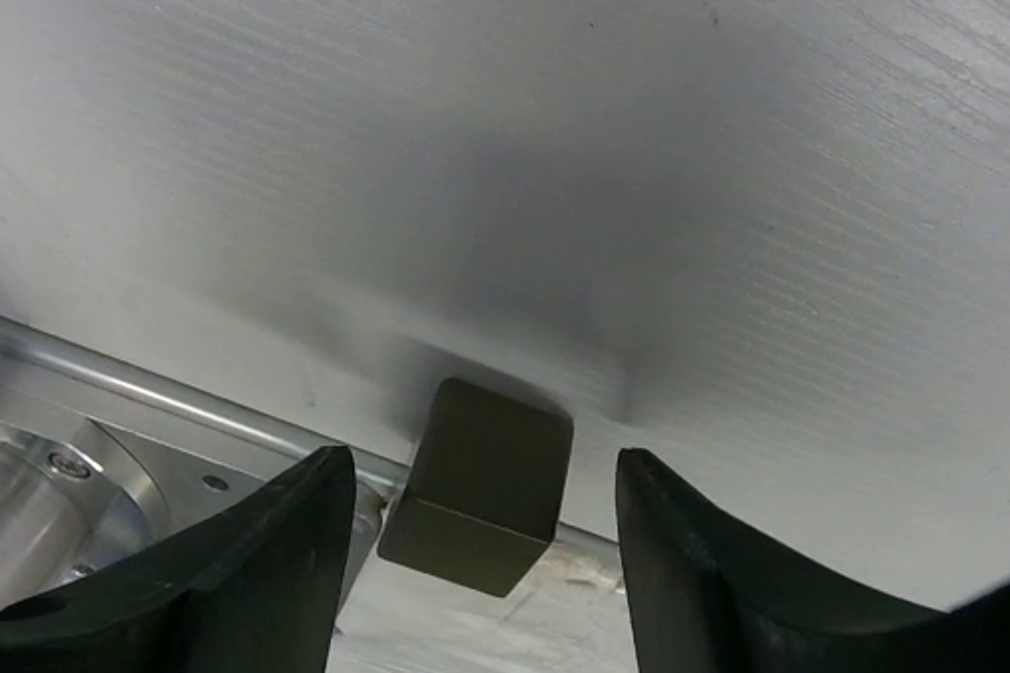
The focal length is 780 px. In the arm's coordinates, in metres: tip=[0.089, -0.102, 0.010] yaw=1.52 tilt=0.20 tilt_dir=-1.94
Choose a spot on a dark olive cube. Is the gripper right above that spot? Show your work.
Dark olive cube: at (473, 524)
Spot straight below the gripper: (476, 500)
Error right in the image ≈ 0.002 m
Error up in the image ≈ 0.003 m
Image right, in the arm's axes = (cos(yaw), sin(yaw)) = (cos(1.52), sin(1.52)) = (0.051, 0.999)
Image up, in the arm's axes = (-sin(yaw), cos(yaw)) = (-0.999, 0.051)
Move = error right * image right + error up * image up = 0.002 * (0.051, 0.999) + 0.003 * (-0.999, 0.051) = (-0.003, 0.002) m
New position = tip + move = (0.089, -0.102) + (-0.003, 0.002) = (0.086, -0.100) m
Length of the move = sqrt((-0.003)^2 + 0.002^2) = 0.004 m
Lined up (within 0.02 m)? 0.004 < 0.02, so yes
